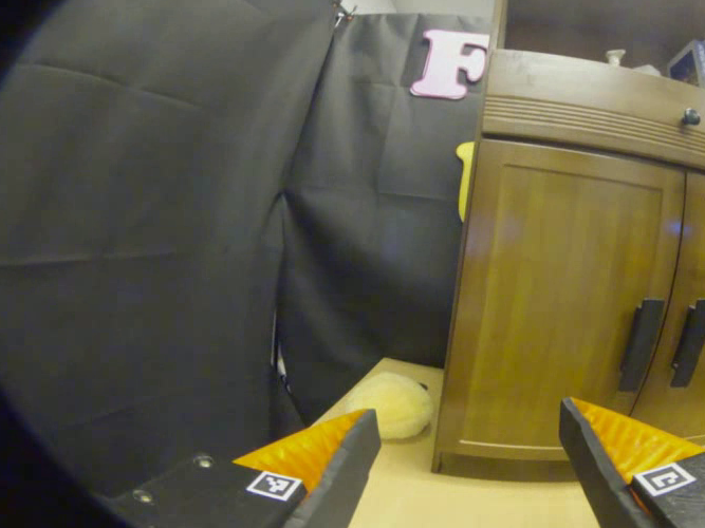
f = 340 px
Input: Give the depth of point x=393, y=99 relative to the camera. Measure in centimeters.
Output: 105.4
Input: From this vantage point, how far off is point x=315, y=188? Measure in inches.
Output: 46.4
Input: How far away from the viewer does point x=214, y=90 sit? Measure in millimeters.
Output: 772
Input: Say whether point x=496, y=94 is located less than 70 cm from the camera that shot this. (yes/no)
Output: yes
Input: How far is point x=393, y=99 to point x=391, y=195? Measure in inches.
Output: 15.7
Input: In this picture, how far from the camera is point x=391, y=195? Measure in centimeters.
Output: 107.2
